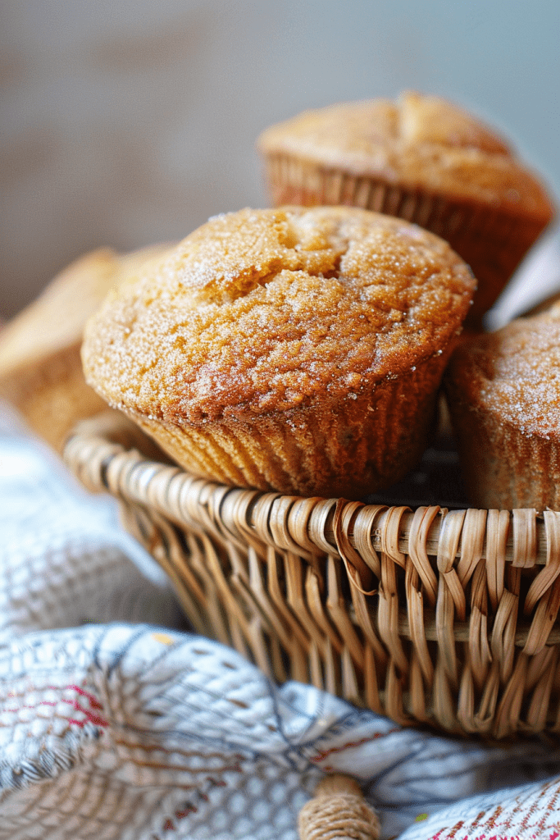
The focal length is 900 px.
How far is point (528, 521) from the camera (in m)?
0.15
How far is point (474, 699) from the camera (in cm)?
17.6
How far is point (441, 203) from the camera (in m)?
0.22
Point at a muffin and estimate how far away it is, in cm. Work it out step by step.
Position in the image: (287, 348)
Opposite edges: (85, 375), (458, 324)
Span in pixels = sqrt((458 - 85)^2 + (375 - 324)^2) = 376 px
Actual span ≈ 7.2 cm
Distance from the camera = focal length * actual span / span in pixels = 900 * 7.2 / 376 = 17.2 cm
